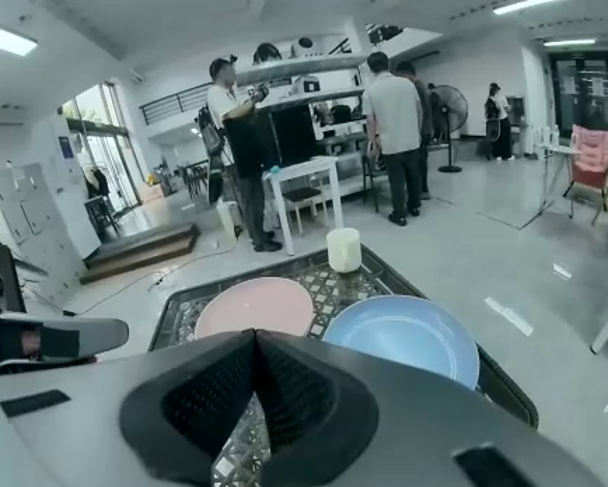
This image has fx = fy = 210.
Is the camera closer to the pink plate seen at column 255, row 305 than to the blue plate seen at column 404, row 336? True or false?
false
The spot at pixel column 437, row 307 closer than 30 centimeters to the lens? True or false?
false
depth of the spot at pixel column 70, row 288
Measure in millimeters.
about 1685 millimeters
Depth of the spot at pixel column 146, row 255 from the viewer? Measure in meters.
about 2.202 meters
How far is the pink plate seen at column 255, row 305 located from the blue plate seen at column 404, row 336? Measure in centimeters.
about 31.9 centimeters
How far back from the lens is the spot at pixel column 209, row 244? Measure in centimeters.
about 239.3 centimeters
